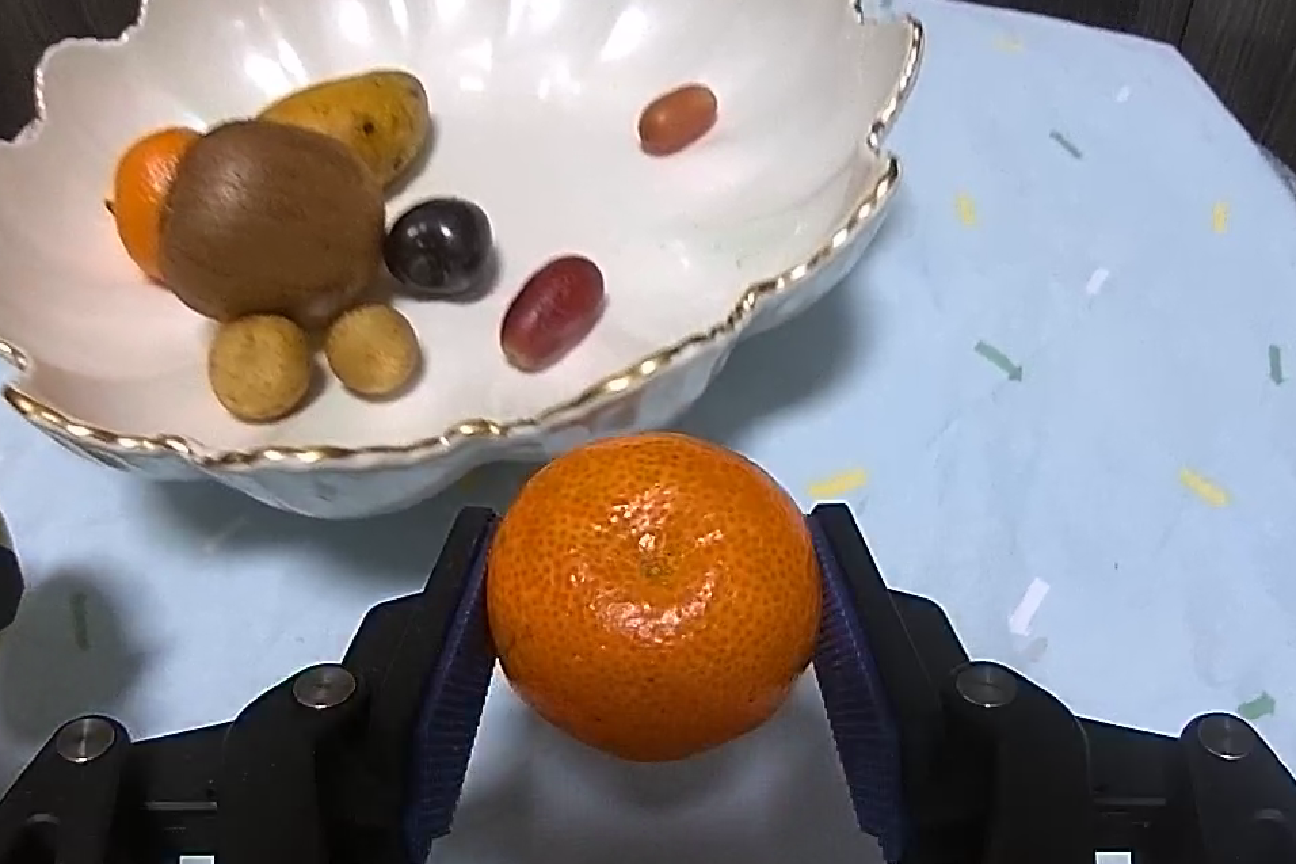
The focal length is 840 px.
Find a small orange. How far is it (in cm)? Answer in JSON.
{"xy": [650, 570], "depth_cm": 9.4}
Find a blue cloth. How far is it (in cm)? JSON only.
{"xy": [1101, 404], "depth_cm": 19.7}
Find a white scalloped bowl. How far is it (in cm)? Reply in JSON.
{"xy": [544, 12], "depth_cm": 30.9}
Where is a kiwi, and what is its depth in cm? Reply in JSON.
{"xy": [273, 214], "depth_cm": 18.6}
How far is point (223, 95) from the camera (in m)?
0.281
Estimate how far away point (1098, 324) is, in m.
0.216
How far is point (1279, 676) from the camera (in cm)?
13.8
